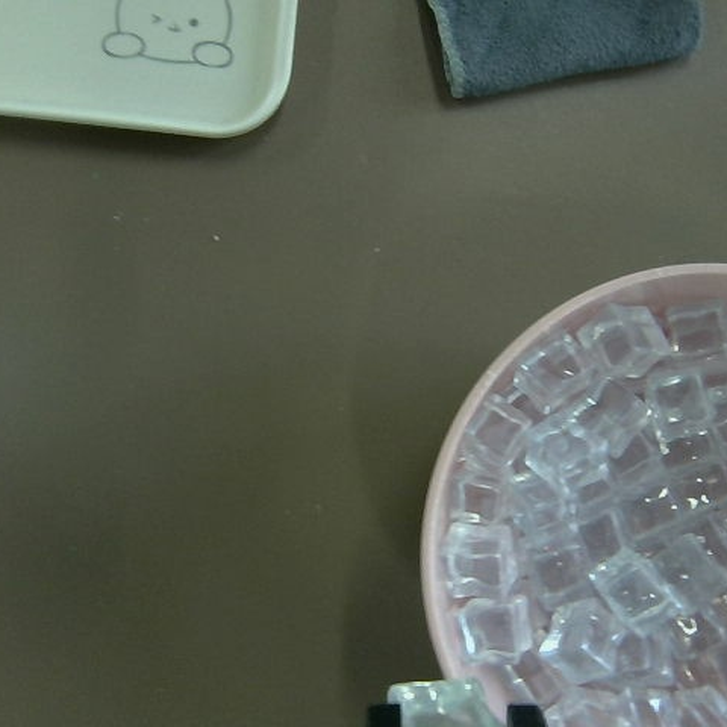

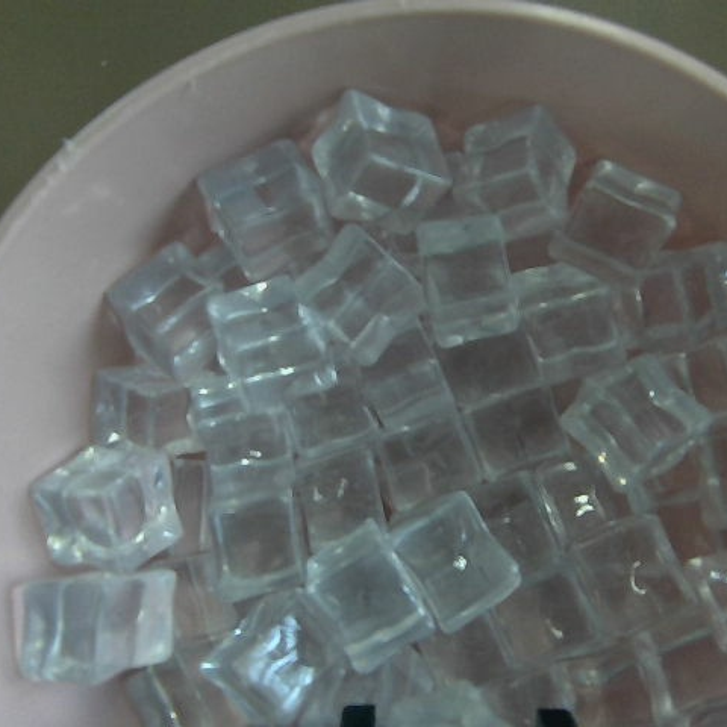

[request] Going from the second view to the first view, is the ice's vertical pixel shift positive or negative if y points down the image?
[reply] negative
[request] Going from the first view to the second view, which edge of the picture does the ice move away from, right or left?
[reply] right
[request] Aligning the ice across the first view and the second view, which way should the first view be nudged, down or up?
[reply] down
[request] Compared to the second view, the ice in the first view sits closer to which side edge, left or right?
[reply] right
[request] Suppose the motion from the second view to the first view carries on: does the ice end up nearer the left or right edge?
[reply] right
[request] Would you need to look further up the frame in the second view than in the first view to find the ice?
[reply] no
